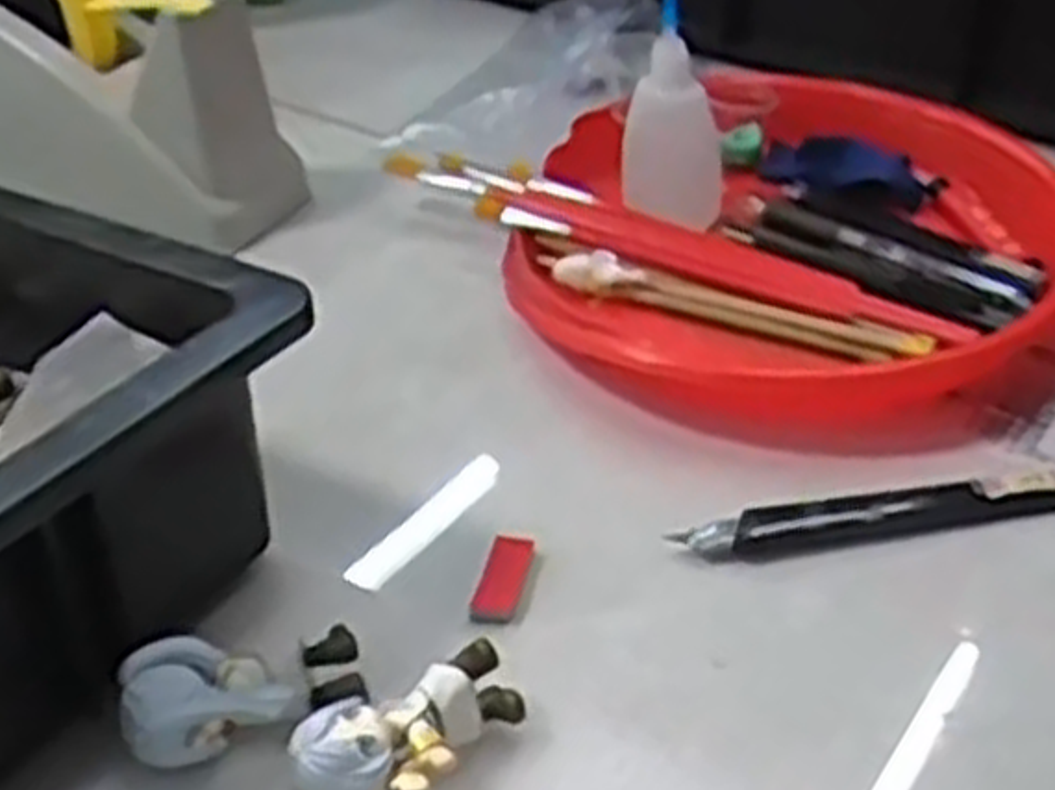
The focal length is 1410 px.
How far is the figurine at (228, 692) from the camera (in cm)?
38.9
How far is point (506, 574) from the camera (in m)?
0.45
